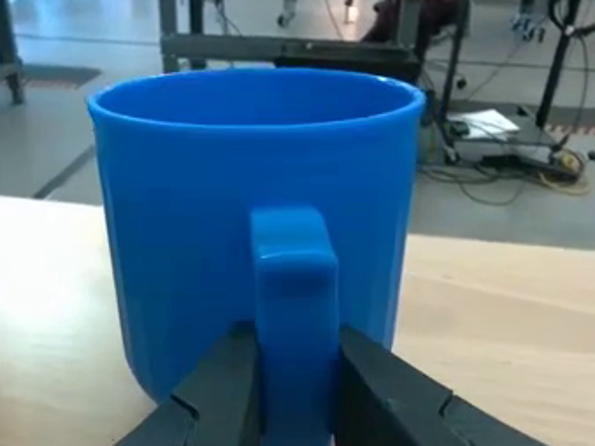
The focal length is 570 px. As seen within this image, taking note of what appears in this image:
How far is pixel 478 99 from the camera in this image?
11.632 feet

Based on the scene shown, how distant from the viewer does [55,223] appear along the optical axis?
29.1 centimetres

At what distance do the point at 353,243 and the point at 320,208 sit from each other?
0.013 m

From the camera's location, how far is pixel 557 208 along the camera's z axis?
2511 mm

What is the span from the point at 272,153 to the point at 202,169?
14mm

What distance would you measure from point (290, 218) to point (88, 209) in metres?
0.231

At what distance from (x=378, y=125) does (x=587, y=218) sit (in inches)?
102.19

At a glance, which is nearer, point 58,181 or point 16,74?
point 58,181

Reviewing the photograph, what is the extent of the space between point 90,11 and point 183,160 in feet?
17.870

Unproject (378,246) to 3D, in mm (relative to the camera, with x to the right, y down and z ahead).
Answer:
(18, 5, 130)

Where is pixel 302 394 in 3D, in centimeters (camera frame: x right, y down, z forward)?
(0.1, 2.8, 9.4)

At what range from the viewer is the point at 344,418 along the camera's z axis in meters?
0.091

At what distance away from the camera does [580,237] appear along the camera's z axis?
228.3cm

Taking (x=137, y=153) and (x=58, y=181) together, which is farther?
(x=58, y=181)

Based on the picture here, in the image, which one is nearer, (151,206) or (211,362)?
(211,362)

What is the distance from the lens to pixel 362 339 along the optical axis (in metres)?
0.097

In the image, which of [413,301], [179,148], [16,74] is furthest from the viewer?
[16,74]

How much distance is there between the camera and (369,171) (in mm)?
119

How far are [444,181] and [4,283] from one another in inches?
102.88

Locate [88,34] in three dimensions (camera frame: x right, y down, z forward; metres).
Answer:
(-1.679, -1.510, 4.502)

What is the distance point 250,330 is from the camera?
3.86 inches

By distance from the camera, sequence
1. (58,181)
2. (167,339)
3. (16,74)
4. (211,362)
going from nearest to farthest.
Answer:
1. (211,362)
2. (167,339)
3. (58,181)
4. (16,74)

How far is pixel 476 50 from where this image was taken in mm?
4552
